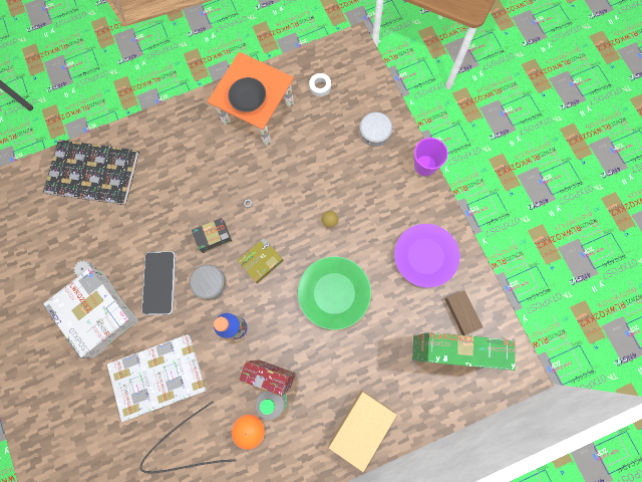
Operator: What distance is the box at (267,377) from the camera at, in m?
Robot: 0.98 metres.
Operator: What distance is the can at (375,129) from the camera at, in m?
Robot: 1.26 metres.
Operator: What distance is the point at (195,284) from the camera at, in m?
Robot: 1.18 metres.
Operator: What distance is the point at (459,341) from the camera at, in m?
Robot: 0.97 metres.
Operator: What distance is the point at (624,430) from the camera at, in m?
Robot: 1.89 metres.
Operator: What distance is the point at (342,198) from the camera at, in m?
Robot: 1.26 metres.
